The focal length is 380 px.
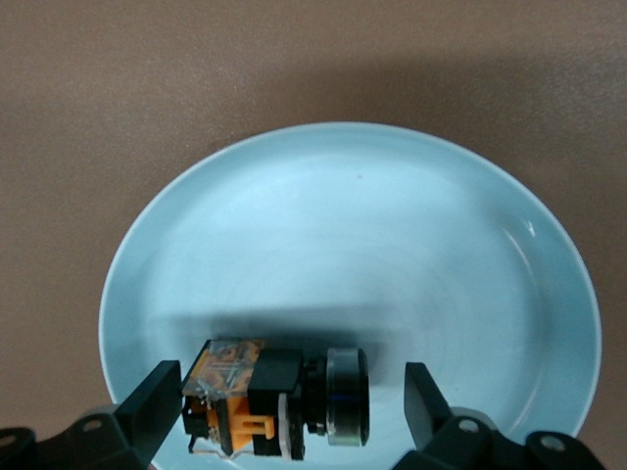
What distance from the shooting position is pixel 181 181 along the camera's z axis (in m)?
0.125

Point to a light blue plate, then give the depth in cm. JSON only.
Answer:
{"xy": [392, 246], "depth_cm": 14.0}

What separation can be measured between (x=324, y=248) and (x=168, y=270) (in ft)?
0.198

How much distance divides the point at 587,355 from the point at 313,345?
101 mm

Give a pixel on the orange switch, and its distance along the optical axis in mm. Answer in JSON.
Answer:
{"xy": [269, 398], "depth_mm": 128}

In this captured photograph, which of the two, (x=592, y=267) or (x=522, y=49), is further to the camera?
(x=592, y=267)

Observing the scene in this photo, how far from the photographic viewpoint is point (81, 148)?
0.462 feet

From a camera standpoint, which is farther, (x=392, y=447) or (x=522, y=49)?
(x=392, y=447)

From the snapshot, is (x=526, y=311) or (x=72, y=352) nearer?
(x=526, y=311)

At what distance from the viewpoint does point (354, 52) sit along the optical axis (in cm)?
12.6

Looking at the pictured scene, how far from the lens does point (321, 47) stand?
12.6cm

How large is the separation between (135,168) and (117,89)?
0.028 metres

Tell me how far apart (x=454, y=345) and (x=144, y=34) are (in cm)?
16.1

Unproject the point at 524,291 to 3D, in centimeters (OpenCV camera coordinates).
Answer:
(7.7, 1.9, 13.9)

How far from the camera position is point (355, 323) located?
152mm

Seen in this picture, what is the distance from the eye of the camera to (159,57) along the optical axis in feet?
0.425

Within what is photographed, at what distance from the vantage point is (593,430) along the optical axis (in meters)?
0.167

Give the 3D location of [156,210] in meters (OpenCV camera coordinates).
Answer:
(-0.055, -0.010, 0.130)

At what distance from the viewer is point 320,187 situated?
0.132m
